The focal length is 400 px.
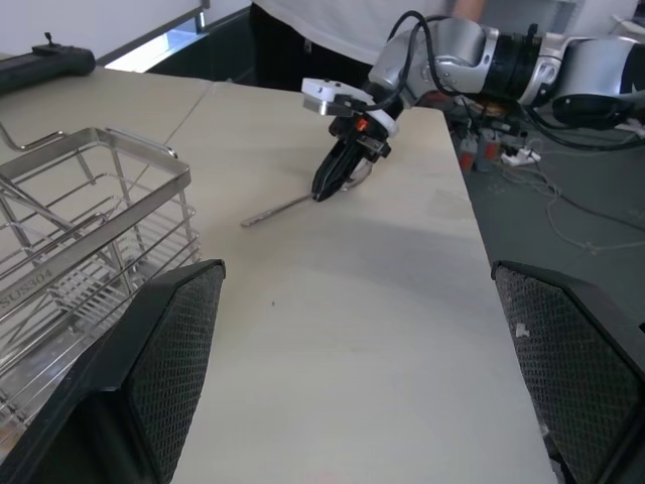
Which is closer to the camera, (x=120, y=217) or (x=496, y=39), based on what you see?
(x=120, y=217)

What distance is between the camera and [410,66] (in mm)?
398

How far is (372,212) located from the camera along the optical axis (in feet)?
1.46

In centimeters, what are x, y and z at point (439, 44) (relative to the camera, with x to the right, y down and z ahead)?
(11.1, -19.2, 37.9)

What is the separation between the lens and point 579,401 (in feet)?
0.23

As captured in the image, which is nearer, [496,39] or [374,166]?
[496,39]

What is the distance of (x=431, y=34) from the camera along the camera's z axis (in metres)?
0.38

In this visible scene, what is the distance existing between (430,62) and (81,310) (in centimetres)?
37.0

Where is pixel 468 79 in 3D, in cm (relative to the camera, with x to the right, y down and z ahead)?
(14.0, -16.2, 38.6)

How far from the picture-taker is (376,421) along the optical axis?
27.1cm

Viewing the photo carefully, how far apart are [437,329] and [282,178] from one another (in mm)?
252

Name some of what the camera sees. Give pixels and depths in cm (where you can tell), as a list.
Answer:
- wire basket (81, 253)
- pale table (354, 333): 32.2 cm
- metal spoon (278, 209): 42.9 cm

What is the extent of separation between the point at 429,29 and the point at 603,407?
15.84 inches

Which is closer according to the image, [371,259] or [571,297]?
[571,297]

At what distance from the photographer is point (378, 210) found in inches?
17.72

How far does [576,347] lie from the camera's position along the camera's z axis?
2.77 inches

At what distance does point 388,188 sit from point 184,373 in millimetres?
433

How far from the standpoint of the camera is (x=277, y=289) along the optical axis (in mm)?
350
